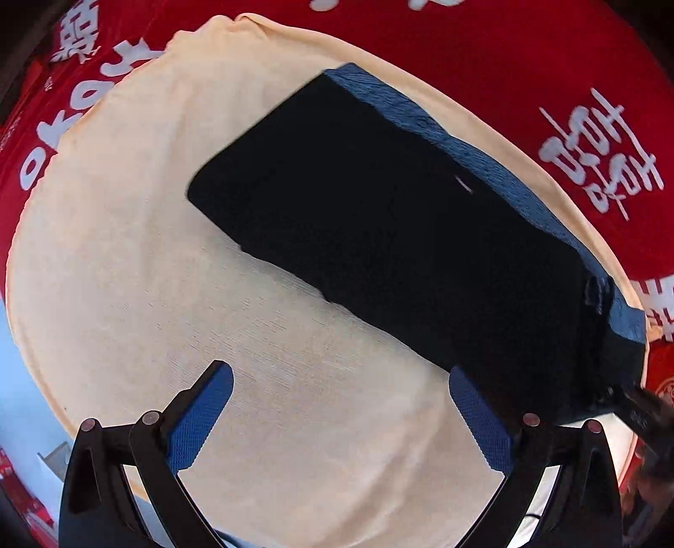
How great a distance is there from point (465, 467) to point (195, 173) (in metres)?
0.301

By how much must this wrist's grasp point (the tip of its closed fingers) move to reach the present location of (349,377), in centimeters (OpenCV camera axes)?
(0.7, 2.2, 2.6)

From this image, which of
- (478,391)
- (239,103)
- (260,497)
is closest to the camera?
(478,391)

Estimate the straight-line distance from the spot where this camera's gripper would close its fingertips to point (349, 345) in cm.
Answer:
3.1

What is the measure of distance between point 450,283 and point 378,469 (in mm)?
141

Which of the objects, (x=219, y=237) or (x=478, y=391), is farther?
(x=219, y=237)

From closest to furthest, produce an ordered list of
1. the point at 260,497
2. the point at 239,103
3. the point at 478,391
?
the point at 478,391 → the point at 260,497 → the point at 239,103

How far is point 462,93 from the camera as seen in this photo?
0.675ft

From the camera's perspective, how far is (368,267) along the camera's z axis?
151mm

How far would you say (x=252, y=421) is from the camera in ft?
0.457

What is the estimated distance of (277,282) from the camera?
15.7 cm

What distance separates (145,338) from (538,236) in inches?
13.78

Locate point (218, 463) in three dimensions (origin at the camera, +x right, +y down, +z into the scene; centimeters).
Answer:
(-8.0, 11.7, 12.9)

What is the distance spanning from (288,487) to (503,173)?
1.065ft

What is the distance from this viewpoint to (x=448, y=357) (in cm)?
16.7

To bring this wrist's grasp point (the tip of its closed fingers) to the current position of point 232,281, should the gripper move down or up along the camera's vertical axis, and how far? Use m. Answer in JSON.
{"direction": "up", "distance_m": 0.038}

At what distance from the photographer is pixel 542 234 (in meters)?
0.206

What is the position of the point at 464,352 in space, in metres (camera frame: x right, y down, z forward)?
(0.090, 0.047, 0.168)

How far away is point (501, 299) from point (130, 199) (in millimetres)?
298

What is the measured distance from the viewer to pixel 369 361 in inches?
6.36

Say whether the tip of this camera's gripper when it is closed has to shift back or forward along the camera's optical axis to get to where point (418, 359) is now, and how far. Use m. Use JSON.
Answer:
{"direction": "forward", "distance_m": 0.039}

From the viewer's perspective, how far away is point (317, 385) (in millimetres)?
152

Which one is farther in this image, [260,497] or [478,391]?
[260,497]

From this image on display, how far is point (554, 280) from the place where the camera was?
7.74 inches

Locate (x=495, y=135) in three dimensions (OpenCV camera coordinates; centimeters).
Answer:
(18.3, -17.7, 22.4)

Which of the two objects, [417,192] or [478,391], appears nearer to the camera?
[478,391]

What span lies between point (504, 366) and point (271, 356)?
0.175 meters
